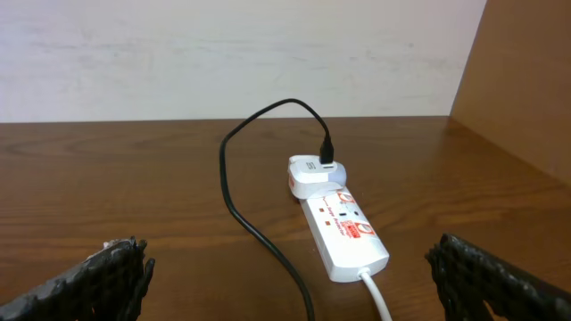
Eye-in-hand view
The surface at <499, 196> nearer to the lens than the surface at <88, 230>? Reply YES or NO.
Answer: NO
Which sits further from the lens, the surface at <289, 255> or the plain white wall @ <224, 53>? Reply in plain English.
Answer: The more distant is the plain white wall @ <224, 53>.
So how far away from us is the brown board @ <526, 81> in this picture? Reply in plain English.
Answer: Roughly 518 millimetres from the viewpoint.
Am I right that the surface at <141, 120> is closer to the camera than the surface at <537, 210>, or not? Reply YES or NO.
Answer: NO
